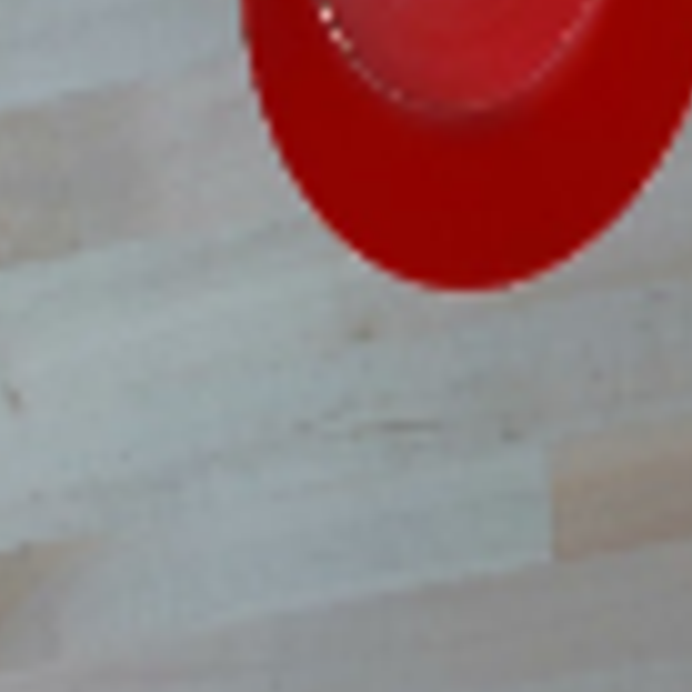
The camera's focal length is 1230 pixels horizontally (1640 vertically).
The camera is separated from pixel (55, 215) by 0.355 m.
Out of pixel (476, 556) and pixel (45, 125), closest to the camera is pixel (45, 125).
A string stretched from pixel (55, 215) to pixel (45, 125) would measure 0.021 m.
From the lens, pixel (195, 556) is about 0.399 m away.
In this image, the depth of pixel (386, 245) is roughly 0.319 m.
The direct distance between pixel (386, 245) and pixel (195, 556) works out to 0.121 m.
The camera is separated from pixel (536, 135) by 0.338 m.
